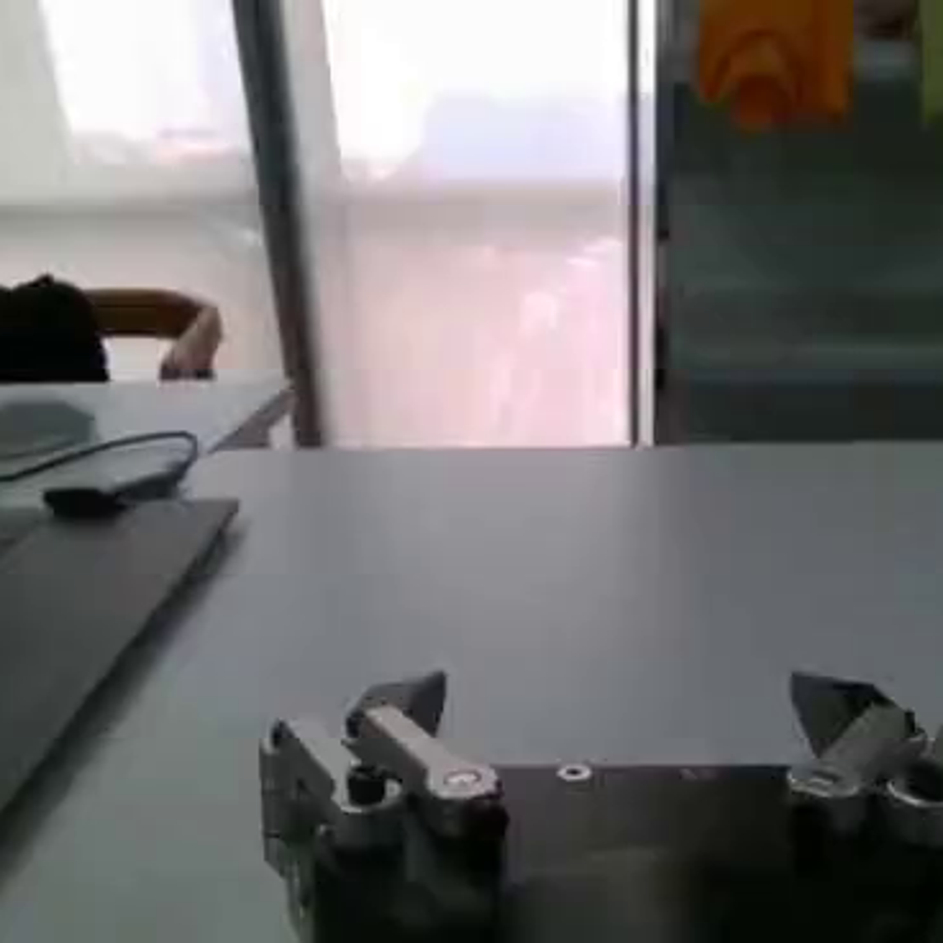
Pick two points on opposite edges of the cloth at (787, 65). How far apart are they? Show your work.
Real size ≈ 17.8 cm
Edges: (698, 65), (852, 65)
Size in pixels = 852 − 698 = 154 px
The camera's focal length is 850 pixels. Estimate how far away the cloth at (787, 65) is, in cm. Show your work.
Depth = focal length × real size / size in pixels = 850 × 17.8 / 154 = 98.2 cm
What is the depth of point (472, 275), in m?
1.663
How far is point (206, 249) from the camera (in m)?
1.713
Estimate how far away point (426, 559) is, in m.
0.433
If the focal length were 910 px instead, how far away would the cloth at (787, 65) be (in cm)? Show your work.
Depth = focal length × real size / size in pixels = 910 × 17.8 / 154 = 105.2 cm
